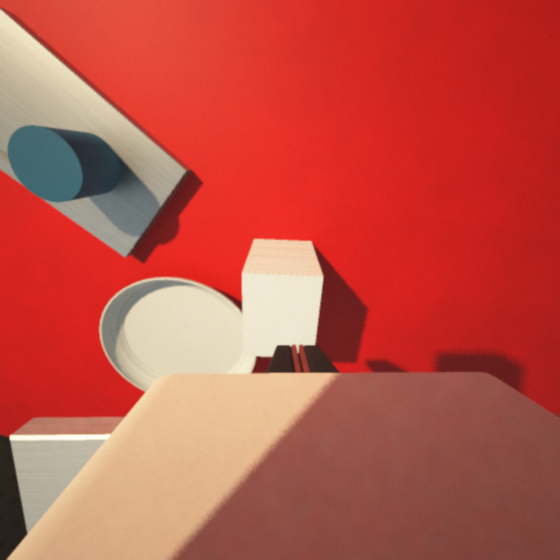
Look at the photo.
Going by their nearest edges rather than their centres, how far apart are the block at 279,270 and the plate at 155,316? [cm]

roughly 0.7 centimeters

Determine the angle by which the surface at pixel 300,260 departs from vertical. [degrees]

roughly 0 degrees

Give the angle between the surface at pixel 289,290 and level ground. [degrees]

roughly 0 degrees

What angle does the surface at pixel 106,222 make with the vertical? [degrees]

roughly 90 degrees

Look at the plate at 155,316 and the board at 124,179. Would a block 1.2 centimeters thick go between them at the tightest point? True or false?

true

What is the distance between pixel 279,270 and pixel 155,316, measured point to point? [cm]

roughly 14.0 centimeters

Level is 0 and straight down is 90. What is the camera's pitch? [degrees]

roughly 65 degrees

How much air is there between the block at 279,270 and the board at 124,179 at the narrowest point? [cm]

roughly 6.3 centimeters

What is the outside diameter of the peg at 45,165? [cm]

roughly 3.7 centimeters

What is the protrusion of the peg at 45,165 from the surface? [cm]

roughly 3.6 centimeters

